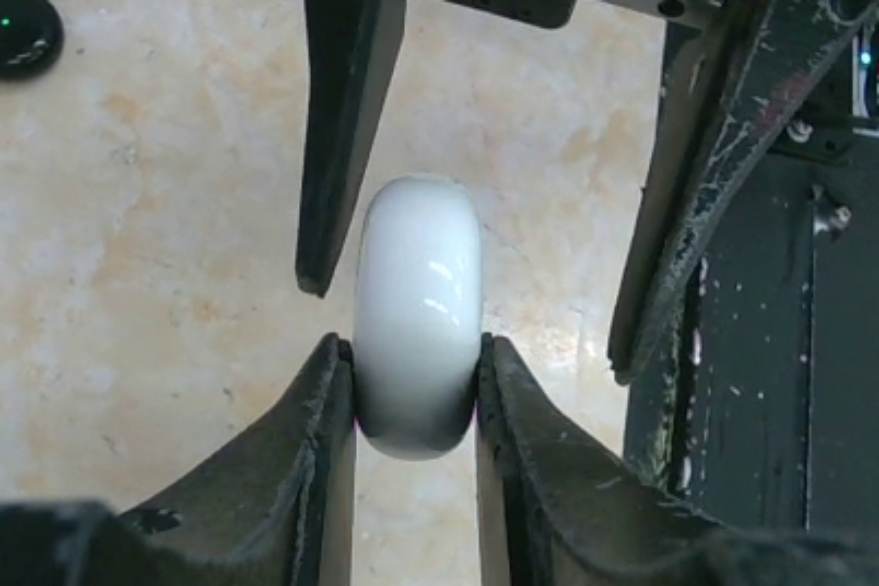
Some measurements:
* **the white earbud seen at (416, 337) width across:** 1.9 cm
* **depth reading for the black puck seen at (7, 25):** 40.4 cm
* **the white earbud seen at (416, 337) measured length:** 4.6 cm
